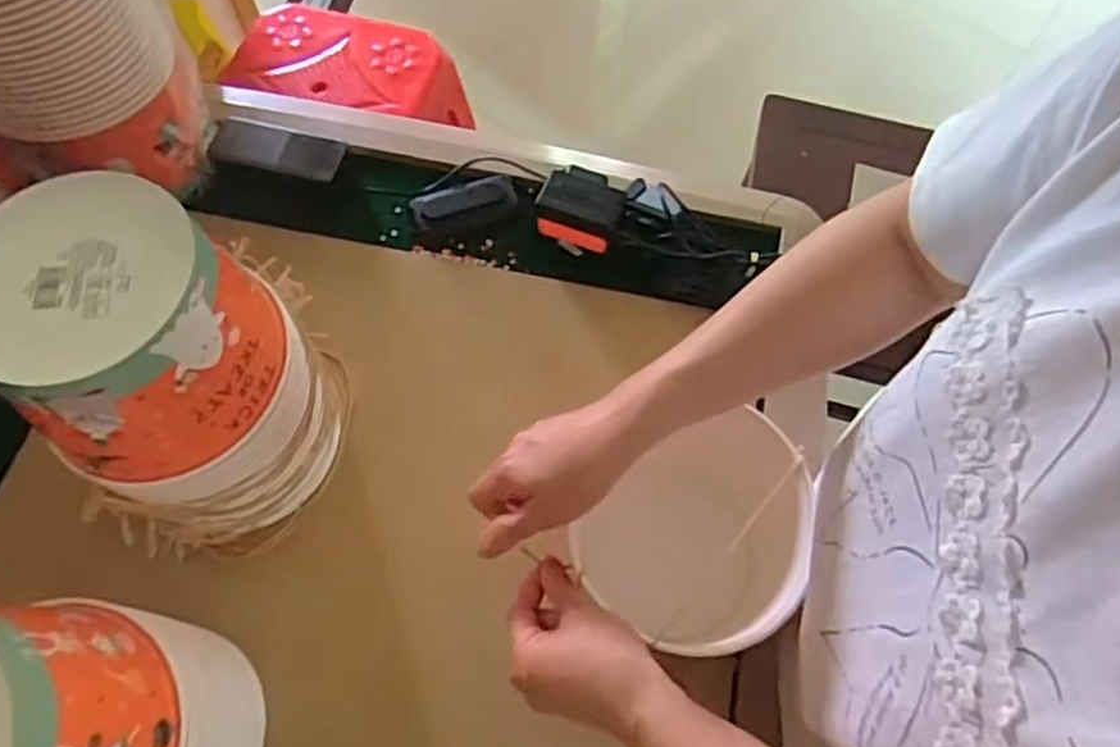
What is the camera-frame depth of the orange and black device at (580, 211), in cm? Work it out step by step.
Edges: (537, 193), (618, 223)
Real size across the view ~ 8.0 cm
Size in pixels = sqrt((618 - 537)**2 + (223 - 193)**2) = 86 px
Focal length ~ 790 px
Distance from the camera = focal length * real size / size in pixels = 790 * 8.0 / 86 = 73.5 cm
